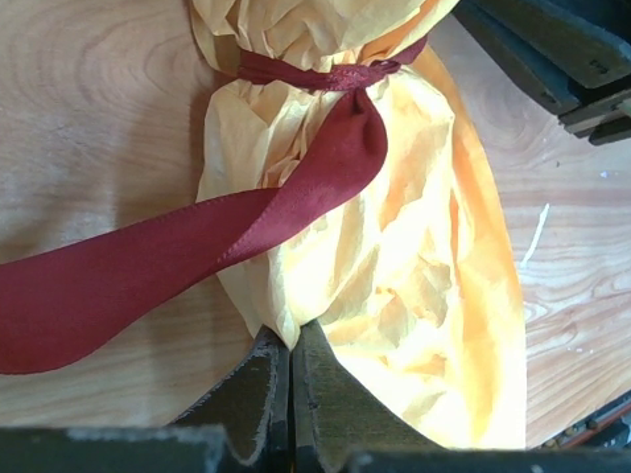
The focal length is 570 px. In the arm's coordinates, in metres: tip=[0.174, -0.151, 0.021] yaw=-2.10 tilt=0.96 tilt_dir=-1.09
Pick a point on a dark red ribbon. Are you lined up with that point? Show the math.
Dark red ribbon: at (16, 317)
Spot straight below the gripper: (250, 311)
Gap right in the picture ~ -0.066 m
Gap up in the picture ~ 0.011 m
Picture right, in the arm's axes = (cos(yaw), sin(yaw)) = (cos(-2.10), sin(-2.10)) = (-0.505, -0.863)
Picture up, in the arm's axes = (-sin(yaw), cos(yaw)) = (0.863, -0.505)
Move = gap right * picture right + gap up * picture up = -0.066 * (-0.505, -0.863) + 0.011 * (0.863, -0.505) = (0.043, 0.051) m
Goal = tip + move = (0.174, -0.151) + (0.043, 0.051) = (0.217, -0.100) m
Length of the move = sqrt(0.043**2 + 0.051**2) = 0.067 m
Lined up (within 0.02 m)? 0.067 >= 0.02, so no
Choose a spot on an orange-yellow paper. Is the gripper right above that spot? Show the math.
Orange-yellow paper: at (396, 271)
Spot straight below the gripper: (250, 311)
Gap right in the picture ~ 0.020 m
Gap up in the picture ~ 0.015 m
Picture right, in the arm's axes = (cos(yaw), sin(yaw)) = (cos(-2.10), sin(-2.10)) = (-0.505, -0.863)
Picture up, in the arm's axes = (-sin(yaw), cos(yaw)) = (0.863, -0.505)
Move = gap right * picture right + gap up * picture up = 0.020 * (-0.505, -0.863) + 0.015 * (0.863, -0.505) = (0.003, -0.025) m
Goal = tip + move = (0.174, -0.151) + (0.003, -0.025) = (0.177, -0.176) m
Length of the move = sqrt(0.003**2 + (-0.025)**2) = 0.025 m
Lined up (within 0.02 m)? 0.025 >= 0.02, so no
